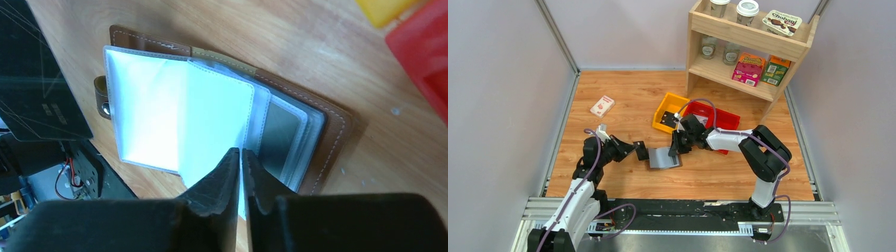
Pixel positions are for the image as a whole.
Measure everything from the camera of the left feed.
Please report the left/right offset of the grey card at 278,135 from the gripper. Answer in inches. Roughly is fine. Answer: 1 inch to the right.
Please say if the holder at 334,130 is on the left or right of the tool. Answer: right
